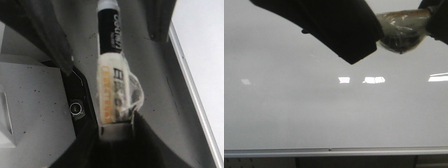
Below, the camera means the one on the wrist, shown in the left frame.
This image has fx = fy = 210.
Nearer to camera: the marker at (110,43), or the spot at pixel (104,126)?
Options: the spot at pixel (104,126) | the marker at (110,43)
the spot at pixel (104,126)
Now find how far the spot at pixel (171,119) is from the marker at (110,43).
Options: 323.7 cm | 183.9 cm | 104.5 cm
104.5 cm
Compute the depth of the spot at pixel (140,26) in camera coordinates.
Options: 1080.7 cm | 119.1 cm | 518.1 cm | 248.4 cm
119.1 cm
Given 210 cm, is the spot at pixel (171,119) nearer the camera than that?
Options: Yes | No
Yes
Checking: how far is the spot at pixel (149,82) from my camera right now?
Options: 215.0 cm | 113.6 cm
113.6 cm
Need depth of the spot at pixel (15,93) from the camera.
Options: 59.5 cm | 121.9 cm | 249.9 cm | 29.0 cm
59.5 cm
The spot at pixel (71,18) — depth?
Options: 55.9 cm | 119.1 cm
119.1 cm
